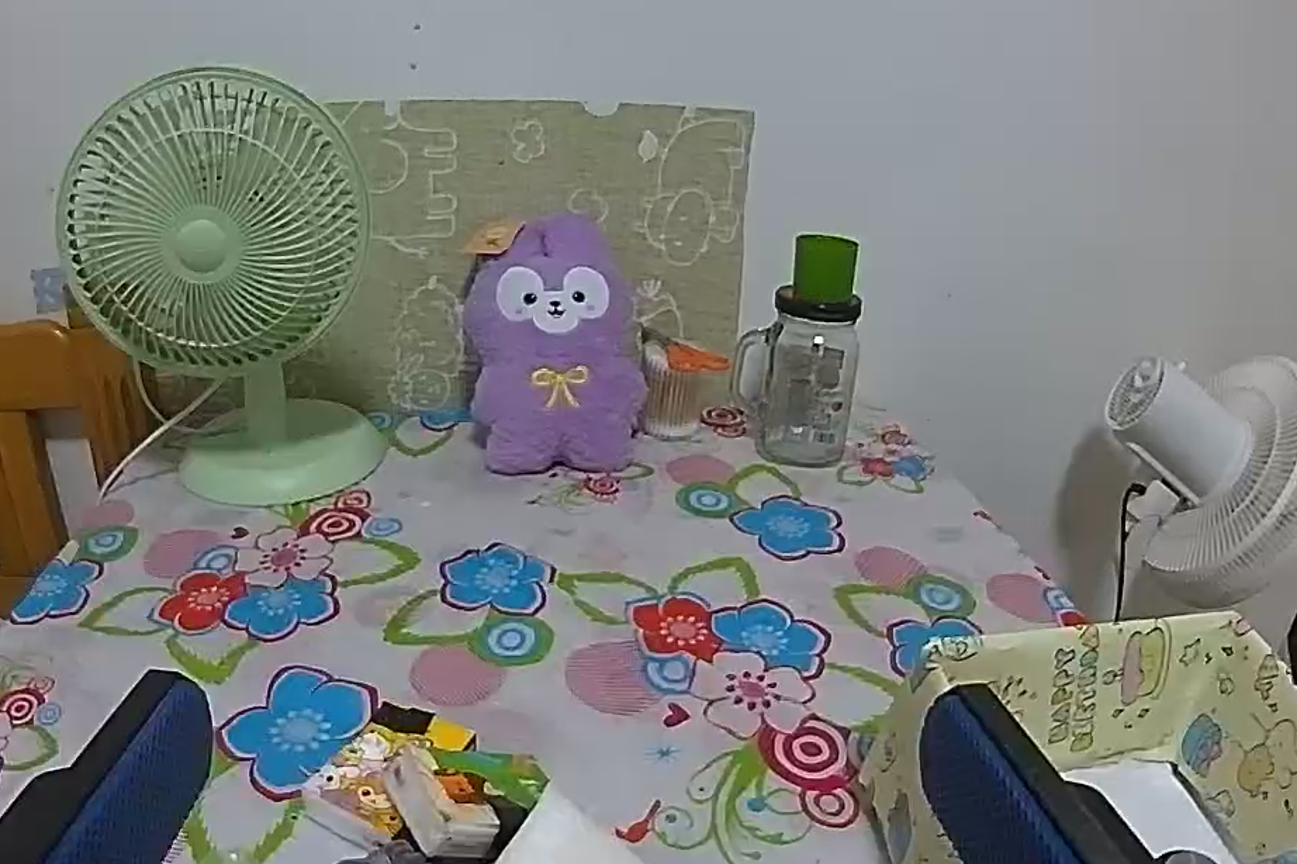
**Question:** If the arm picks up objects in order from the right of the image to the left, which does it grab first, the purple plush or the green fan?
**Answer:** the purple plush

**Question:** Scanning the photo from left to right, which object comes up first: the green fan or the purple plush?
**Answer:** the green fan

